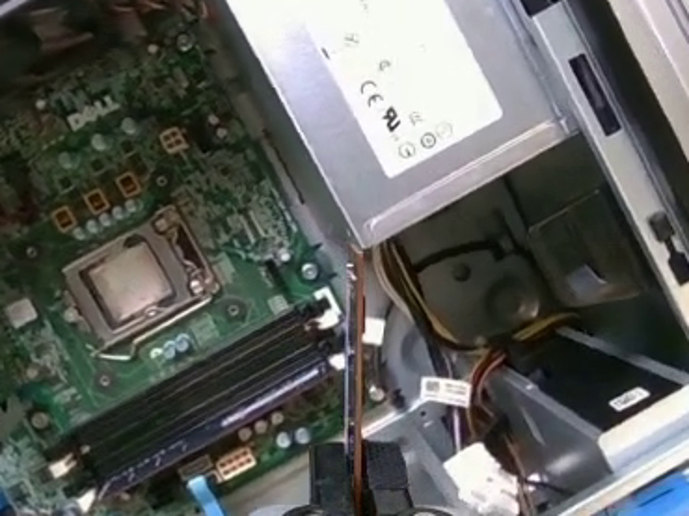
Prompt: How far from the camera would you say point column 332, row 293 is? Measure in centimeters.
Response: Somewhere near 37.2 centimeters.

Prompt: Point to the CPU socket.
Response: column 133, row 284

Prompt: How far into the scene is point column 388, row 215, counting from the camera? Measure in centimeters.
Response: Depth: 23.7 centimeters.

